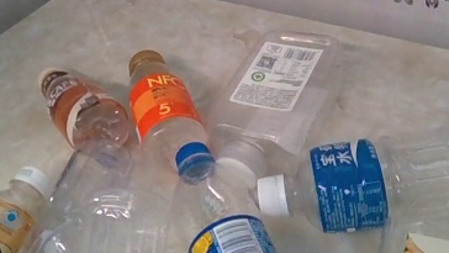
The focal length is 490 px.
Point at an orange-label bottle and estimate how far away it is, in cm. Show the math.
Location: (159, 95)
Edge pixels: (133, 112), (187, 93)
Span in pixels = √((187 - 133)² + (112 - 93)²) = 57 px
Actual span ≈ 5.2 cm
Distance from the camera = focal length · actual span / span in pixels = 490 · 5.2 / 57 = 44.7 cm
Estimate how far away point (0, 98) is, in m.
0.586
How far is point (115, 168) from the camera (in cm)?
41.7
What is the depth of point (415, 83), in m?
0.472
